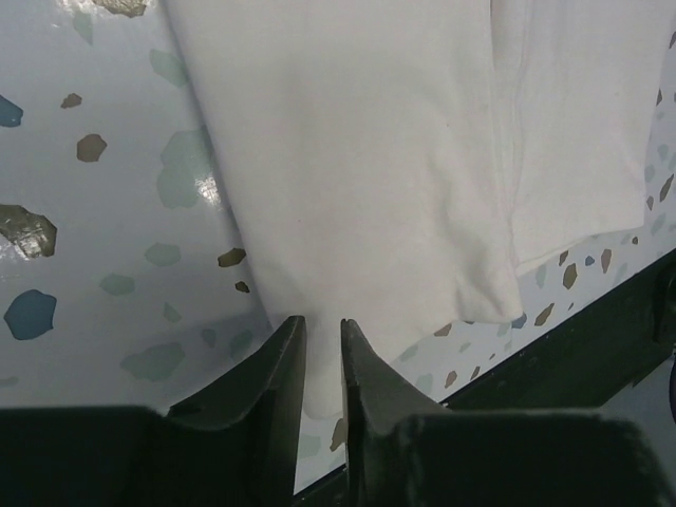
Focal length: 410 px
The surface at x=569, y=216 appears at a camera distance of 0.242 metres.
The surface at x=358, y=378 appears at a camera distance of 0.089 metres.
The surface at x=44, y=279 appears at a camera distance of 0.118 metres.
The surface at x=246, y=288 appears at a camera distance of 0.152 metres.
